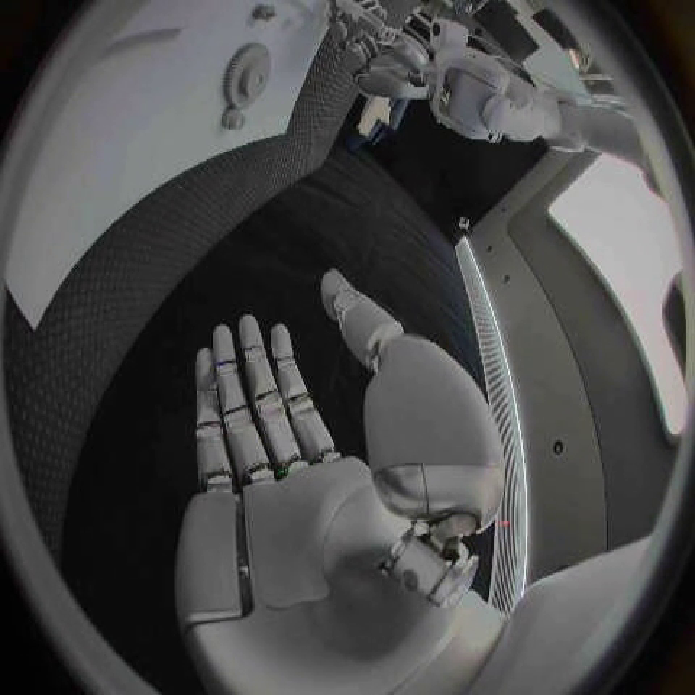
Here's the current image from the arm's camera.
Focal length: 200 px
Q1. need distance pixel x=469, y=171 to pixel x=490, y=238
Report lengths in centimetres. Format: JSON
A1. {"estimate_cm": 80}

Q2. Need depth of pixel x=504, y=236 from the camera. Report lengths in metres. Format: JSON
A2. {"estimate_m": 1.90}

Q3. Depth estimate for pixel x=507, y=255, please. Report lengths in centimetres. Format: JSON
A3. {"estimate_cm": 184}

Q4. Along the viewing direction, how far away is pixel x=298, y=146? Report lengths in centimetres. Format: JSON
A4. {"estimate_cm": 35}

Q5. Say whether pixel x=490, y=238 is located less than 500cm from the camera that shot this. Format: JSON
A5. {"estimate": true}

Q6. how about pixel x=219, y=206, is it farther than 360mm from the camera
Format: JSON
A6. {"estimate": false}

